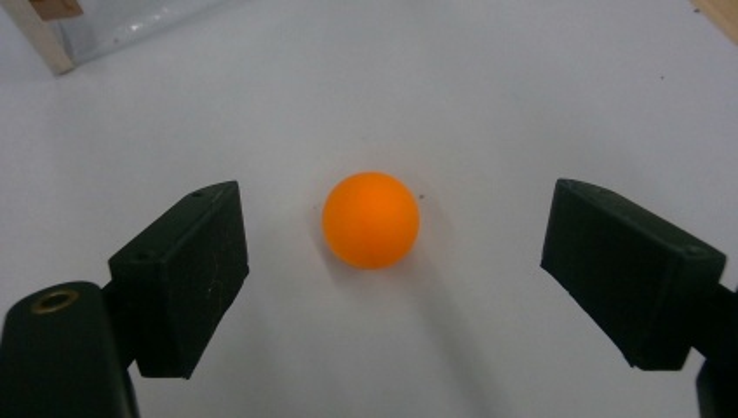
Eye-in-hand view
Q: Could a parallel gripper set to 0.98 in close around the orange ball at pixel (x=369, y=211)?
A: No.
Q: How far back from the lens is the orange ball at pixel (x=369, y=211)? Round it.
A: It's roughly 14 cm from the lens.
